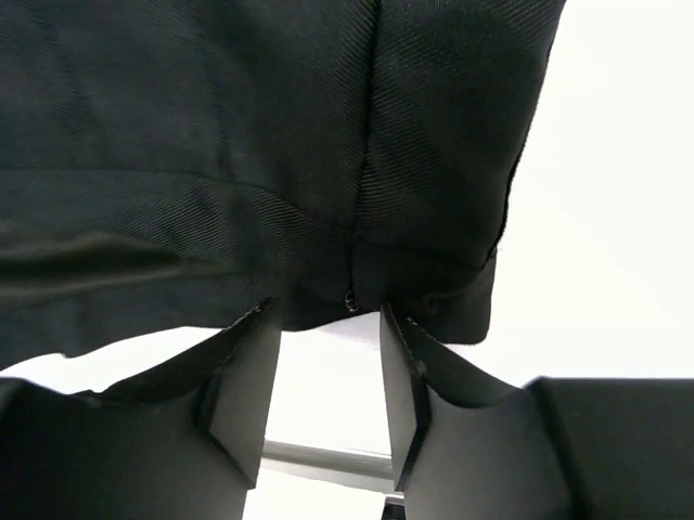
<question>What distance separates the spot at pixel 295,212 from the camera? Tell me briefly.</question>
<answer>Approximately 5.6 inches.</answer>
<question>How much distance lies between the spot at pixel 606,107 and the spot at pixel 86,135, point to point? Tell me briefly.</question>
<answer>I get 6.4 inches.</answer>
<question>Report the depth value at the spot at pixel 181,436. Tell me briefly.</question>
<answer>I'd estimate 2.4 inches.</answer>
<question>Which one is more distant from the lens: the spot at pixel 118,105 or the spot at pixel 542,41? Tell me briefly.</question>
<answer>The spot at pixel 118,105, I'd say.</answer>
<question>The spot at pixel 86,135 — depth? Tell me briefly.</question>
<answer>Around 5.5 inches.</answer>
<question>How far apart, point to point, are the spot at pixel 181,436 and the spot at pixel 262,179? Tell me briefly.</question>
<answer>The distance is about 3.7 inches.</answer>
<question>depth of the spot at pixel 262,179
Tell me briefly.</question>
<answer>Somewhere near 5.5 inches.</answer>
